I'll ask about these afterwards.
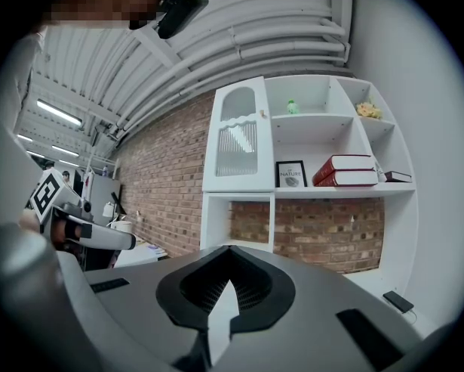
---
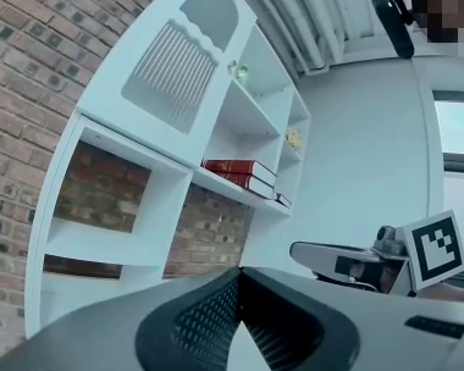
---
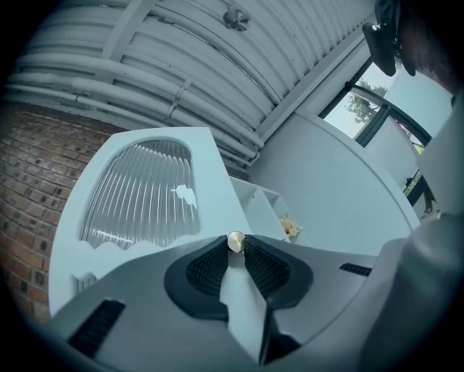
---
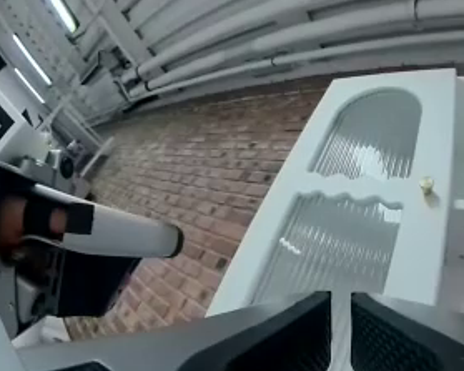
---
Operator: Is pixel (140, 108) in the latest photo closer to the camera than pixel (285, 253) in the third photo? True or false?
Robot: False
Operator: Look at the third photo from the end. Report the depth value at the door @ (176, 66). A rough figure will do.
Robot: 382 mm
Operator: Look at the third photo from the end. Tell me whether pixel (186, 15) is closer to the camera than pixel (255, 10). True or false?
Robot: True
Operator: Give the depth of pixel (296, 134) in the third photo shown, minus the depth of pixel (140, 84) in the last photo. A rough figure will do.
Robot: -1425 mm
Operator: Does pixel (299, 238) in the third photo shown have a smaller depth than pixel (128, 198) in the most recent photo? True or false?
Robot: True
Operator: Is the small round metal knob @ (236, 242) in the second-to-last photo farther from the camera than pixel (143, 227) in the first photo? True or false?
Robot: False
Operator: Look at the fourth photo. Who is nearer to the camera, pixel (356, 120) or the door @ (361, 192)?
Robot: The door @ (361, 192)
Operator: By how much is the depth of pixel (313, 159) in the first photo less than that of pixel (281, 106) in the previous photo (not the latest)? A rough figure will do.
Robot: 641 mm
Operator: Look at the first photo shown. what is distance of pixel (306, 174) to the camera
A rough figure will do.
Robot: 548 mm
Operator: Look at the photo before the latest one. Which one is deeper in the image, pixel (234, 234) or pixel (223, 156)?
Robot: Pixel (223, 156)
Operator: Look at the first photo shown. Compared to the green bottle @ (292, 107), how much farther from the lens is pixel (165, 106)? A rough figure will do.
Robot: 911 mm
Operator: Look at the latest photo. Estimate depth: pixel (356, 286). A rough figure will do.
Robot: 262 mm
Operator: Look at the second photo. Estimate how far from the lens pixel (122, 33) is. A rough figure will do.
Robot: 501 mm
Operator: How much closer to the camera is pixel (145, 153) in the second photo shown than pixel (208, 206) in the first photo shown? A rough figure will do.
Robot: 105 mm
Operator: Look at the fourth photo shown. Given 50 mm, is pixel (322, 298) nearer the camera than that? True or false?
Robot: False
